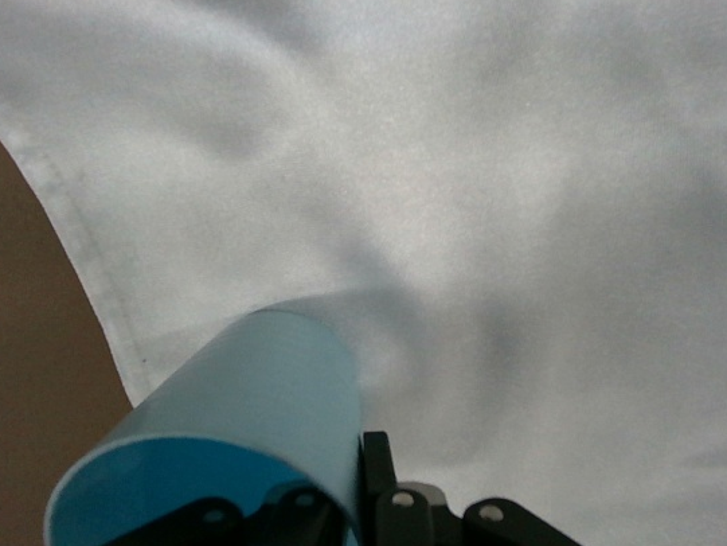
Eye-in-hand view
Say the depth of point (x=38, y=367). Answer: Roughly 224 millimeters.
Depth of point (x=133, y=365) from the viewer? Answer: Roughly 216 millimeters.
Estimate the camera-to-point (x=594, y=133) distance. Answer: Roughly 169 millimeters.
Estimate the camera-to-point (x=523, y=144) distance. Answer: Roughly 173 millimeters.
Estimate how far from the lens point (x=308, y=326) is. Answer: Roughly 192 millimeters.
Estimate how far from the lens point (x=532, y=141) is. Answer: Roughly 172 millimeters.
